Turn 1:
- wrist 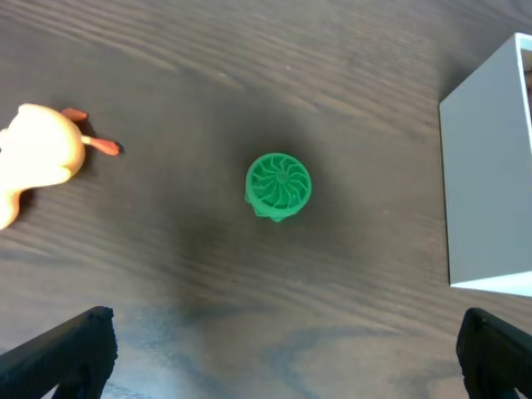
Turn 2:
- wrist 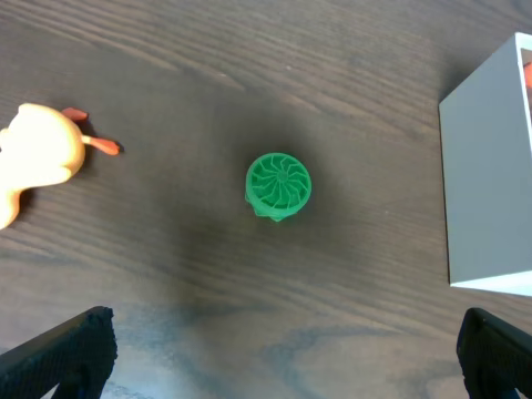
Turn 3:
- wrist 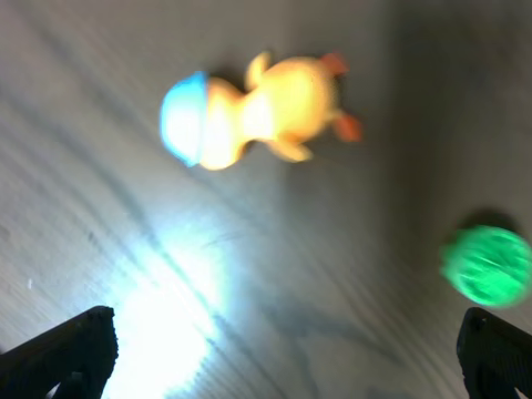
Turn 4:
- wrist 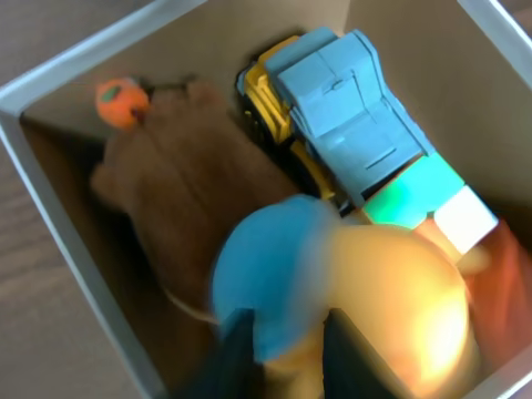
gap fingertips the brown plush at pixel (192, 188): 6.2 cm
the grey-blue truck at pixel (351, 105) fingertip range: 10.8 cm
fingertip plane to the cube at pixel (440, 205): 7.8 cm
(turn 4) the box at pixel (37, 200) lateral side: left
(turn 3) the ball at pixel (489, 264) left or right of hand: right
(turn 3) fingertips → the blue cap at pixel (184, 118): 14.6 cm
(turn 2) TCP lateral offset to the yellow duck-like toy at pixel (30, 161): left by 16.6 cm
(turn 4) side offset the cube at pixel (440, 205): right by 7.4 cm
